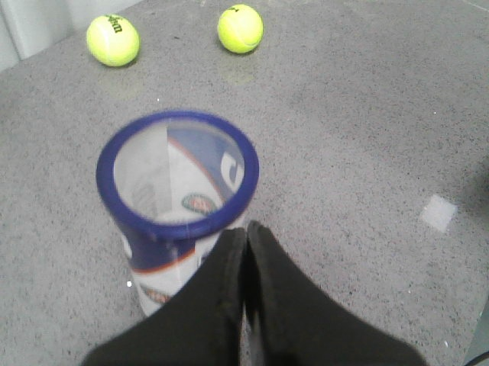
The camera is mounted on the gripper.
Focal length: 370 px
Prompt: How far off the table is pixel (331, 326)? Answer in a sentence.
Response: Its height is 29.3cm.

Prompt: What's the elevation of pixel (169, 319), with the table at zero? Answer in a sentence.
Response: Its height is 28.9cm.

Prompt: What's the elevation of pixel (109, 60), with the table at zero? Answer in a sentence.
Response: It's 2.5cm up.

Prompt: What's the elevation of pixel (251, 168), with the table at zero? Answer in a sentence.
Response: Its height is 20.1cm.

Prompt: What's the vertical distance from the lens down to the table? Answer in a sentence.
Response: The camera is at 36.2cm.

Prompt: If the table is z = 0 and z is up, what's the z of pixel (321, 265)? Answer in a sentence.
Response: It's 0.0cm up.

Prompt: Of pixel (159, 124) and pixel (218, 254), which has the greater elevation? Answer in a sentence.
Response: It's pixel (218, 254).

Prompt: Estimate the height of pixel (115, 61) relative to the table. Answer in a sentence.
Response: It's 2.1cm up.

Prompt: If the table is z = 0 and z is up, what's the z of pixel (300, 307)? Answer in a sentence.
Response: It's 28.8cm up.

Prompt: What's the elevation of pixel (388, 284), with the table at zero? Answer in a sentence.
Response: Its height is 0.0cm.

